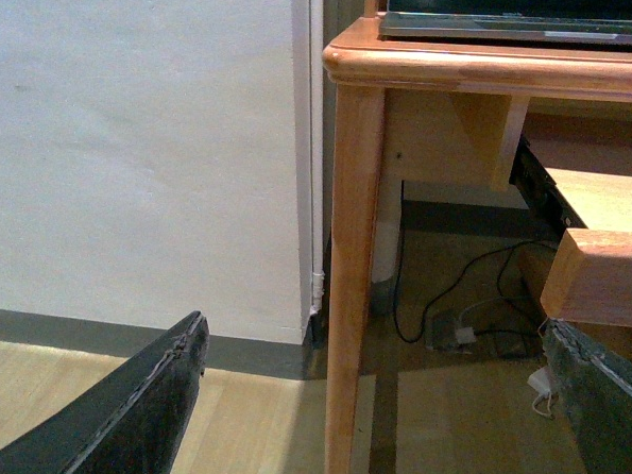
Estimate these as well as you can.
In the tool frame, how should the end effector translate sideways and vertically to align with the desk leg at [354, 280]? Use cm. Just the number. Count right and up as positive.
(0.9, -17.8)
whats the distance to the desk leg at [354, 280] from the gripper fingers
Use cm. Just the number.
32.7
